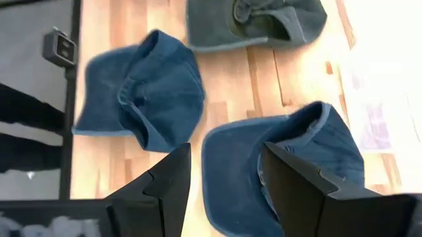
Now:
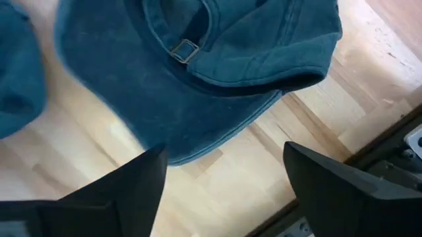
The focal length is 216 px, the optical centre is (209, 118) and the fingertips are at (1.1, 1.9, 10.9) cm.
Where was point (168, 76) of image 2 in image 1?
[248, 182]
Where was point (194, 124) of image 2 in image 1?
[246, 219]
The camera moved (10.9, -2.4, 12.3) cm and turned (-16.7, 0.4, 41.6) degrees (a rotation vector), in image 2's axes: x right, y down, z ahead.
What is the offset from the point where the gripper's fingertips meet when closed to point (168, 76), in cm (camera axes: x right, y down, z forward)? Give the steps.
Same point in image 1: (248, 182)
Lens distortion: small
With the camera's turn undone = (248, 182) rotated by (16.7, -0.4, -41.6) degrees = (256, 82)
Parallax in x = 256 - 168 = 88 px
Pixels from centre = 256 - 209 = 47 px
Depth = (focal length * move right - pixels from centre * move ahead) / parallax = (216 * 10.9 - 47 * 12.3) / 88 = (2354.4 - 578.1) / 88 = 1776.3 / 88 = 20.2 cm
Right of the camera = (x - centre x) * depth / focal length = (168 - 209) * 20.2 / 216 = -3.8 cm
Down from the camera = (y - centre y) * depth / focal length = (76 - 118) * 20.2 / 216 = -3.9 cm
From the fingertips = (right, down, depth) - fingertips = (-3.8, -3.9, 20.2) - (1.1, 1.9, 10.9) = (-4.9, -5.8, 9.3) cm
Between the fingers? no
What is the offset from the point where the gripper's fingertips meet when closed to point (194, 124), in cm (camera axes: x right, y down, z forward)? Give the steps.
Same point in image 1: (246, 219)
Lens distortion: small
With the camera's turn undone = (246, 219) rotated by (16.7, -0.4, -41.6) degrees = (275, 110)
Parallax in x = 275 - 194 = 81 px
Pixels from centre = 275 - 209 = 66 px
Depth = (focal length * move right - pixels from centre * move ahead) / parallax = (216 * 10.9 - 66 * 12.3) / 81 = (2354.4 - 811.8) / 81 = 1542.6 / 81 = 19.0 cm
Right of the camera = (x - centre x) * depth / focal length = (194 - 209) * 19.0 / 216 = -1.3 cm
Down from the camera = (y - centre y) * depth / focal length = (124 - 118) * 19.0 / 216 = 0.5 cm
From the fingertips = (right, down, depth) - fingertips = (-1.3, 0.5, 19.0) - (1.1, 1.9, 10.9) = (-2.4, -1.4, 8.1) cm
Between the fingers? no
